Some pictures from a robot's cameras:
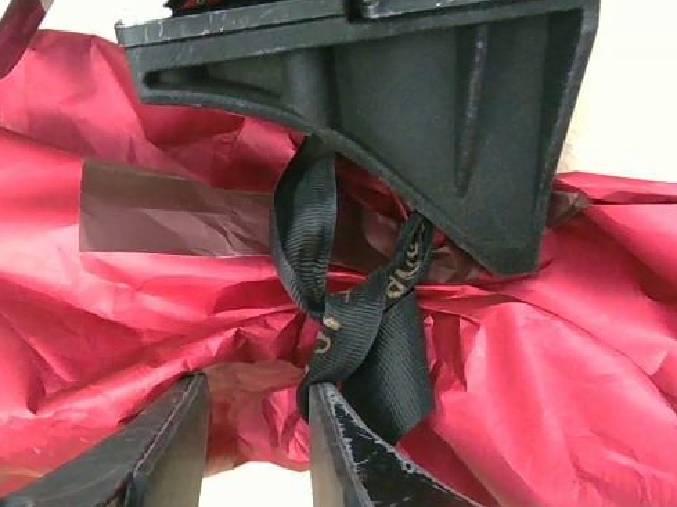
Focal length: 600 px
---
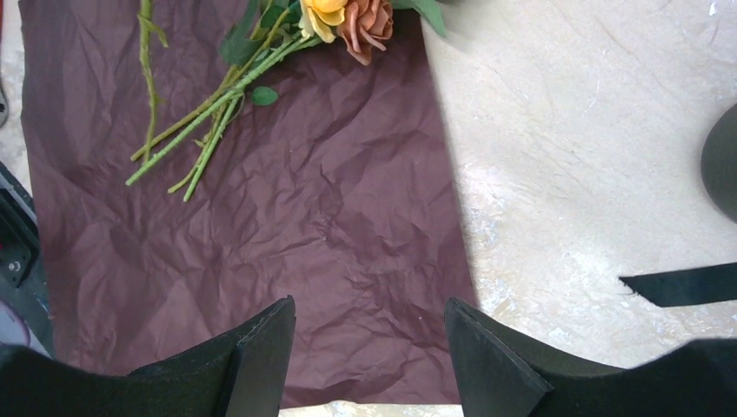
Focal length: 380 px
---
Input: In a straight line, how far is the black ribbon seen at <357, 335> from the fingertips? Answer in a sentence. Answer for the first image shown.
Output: I'd put it at 3.0 centimetres.
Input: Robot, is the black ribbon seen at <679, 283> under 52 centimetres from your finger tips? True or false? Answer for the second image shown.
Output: True.
